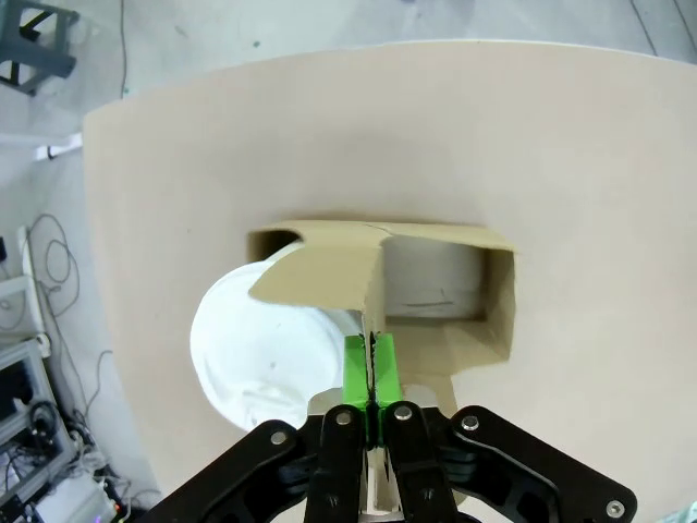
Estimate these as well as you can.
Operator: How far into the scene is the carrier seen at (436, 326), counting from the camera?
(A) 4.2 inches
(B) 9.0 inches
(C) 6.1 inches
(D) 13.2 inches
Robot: D
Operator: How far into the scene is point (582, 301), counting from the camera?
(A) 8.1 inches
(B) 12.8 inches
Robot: B
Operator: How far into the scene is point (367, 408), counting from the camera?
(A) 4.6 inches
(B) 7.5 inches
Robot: A
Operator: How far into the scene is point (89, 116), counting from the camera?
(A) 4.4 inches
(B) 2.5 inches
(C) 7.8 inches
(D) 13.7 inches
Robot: D
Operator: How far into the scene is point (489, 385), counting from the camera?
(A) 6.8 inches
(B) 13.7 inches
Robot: B
